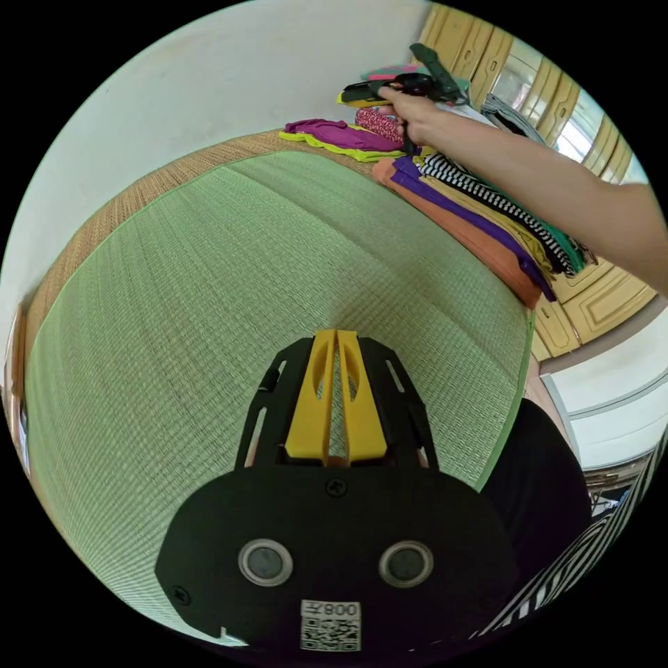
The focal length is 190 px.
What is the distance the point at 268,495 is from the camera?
0.143ft
